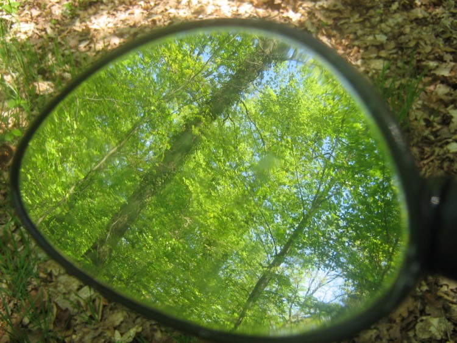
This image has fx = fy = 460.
### If you measured from the camera, would the point at [284, 283] or the point at [67, 157] be closer?
the point at [284, 283]

### Determine the distance from the point at [67, 157] to the mirror glass at [220, 185].
6.5 centimeters

### Checking: how far is the mirror glass from my camera right now?
15.4 centimeters

### Estimate how far from the lens the point at [260, 57] is.
15.3 centimeters

